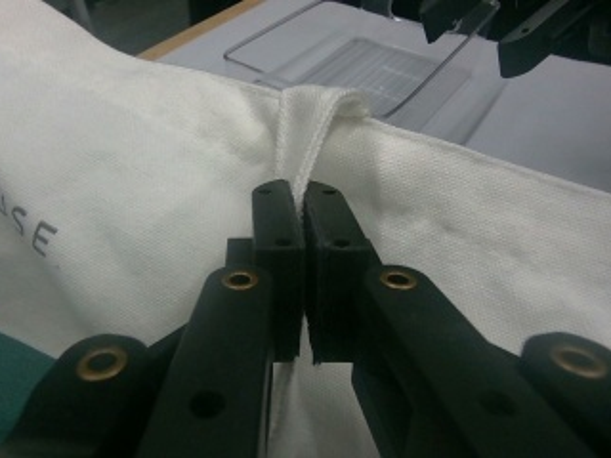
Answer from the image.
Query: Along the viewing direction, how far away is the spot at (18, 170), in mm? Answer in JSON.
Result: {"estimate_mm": 134}
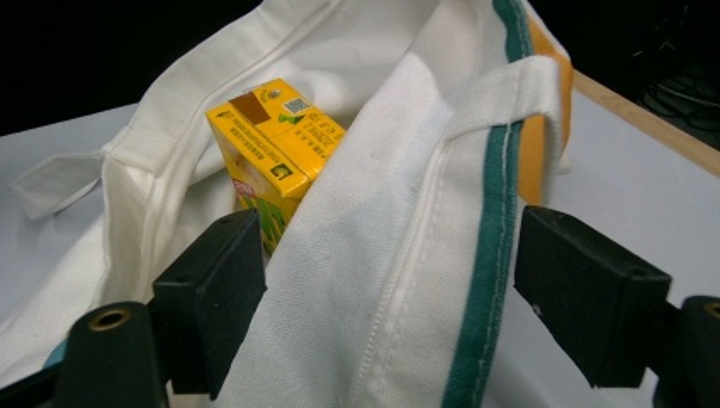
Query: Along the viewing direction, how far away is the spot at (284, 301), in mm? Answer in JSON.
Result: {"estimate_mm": 107}
